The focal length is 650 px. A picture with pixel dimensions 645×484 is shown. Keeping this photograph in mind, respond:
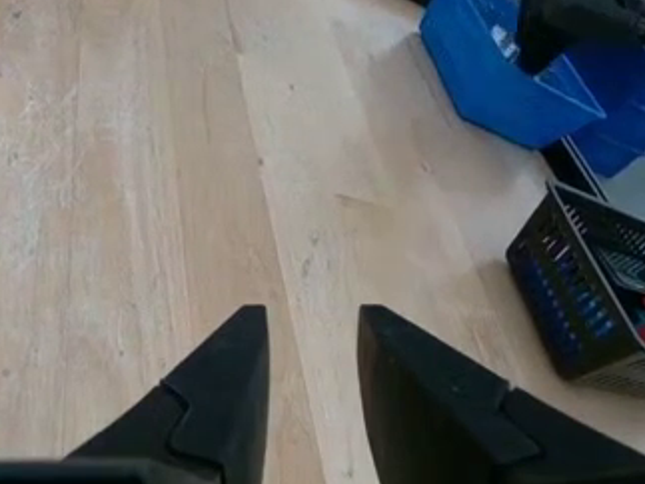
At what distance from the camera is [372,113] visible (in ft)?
1.425

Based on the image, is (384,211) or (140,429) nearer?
(140,429)

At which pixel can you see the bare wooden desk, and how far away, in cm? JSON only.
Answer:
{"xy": [6, 217], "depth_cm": 21.9}

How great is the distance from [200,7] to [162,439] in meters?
0.373

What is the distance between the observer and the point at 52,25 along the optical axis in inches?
11.66

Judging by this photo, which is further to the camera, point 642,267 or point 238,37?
point 642,267

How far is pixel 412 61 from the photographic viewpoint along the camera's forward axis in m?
0.530

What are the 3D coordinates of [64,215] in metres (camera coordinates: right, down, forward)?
(-0.097, -0.010, 0.235)

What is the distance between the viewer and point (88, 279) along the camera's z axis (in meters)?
0.224

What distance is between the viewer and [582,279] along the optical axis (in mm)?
353

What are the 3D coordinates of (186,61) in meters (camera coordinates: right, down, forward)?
(-0.075, -0.099, 0.345)

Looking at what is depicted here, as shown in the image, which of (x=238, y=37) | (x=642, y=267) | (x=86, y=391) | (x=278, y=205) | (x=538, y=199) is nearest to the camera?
(x=86, y=391)

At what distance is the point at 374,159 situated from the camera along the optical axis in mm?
398

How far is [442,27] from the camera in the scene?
0.547 metres

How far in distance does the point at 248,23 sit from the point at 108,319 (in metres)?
0.257

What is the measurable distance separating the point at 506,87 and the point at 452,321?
8.94 inches

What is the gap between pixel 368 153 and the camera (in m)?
0.396

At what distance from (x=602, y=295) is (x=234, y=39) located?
0.248 metres
